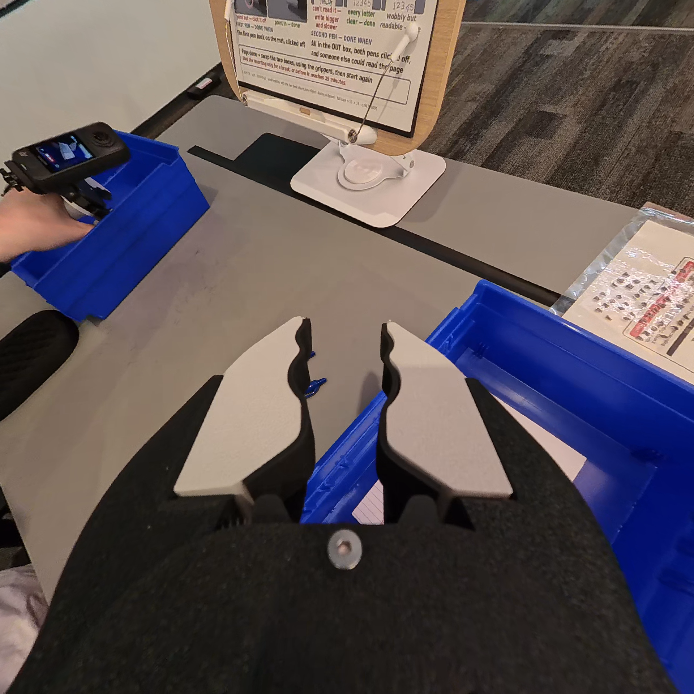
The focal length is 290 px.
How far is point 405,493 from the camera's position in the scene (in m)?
0.07

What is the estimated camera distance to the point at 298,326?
0.12 m

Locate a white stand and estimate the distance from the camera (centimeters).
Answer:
[368,184], 46.1 centimeters

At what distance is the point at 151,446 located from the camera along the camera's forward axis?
0.226 feet

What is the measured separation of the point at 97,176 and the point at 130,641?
73.8cm

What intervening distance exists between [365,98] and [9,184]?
412 millimetres

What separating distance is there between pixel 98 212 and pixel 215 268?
0.16 meters

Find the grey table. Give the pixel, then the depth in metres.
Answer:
(225, 281), 0.449 metres

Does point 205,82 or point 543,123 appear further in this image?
point 205,82

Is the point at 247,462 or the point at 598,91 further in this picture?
the point at 598,91

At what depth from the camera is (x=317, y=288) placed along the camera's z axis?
0.41m

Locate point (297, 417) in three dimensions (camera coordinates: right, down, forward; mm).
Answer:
(-13, 19, 77)

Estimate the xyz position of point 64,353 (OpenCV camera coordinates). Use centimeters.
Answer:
(-43.2, 1.0, 44.5)

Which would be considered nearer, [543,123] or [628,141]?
[628,141]

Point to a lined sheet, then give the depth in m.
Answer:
[369,507], 0.279 m

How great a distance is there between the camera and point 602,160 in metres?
1.29

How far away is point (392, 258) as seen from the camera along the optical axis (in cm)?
40.3

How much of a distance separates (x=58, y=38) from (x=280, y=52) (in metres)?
2.80

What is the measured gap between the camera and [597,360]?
0.714ft

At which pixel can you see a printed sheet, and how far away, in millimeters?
(638,285), 318 millimeters

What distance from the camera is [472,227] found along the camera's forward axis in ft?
1.30
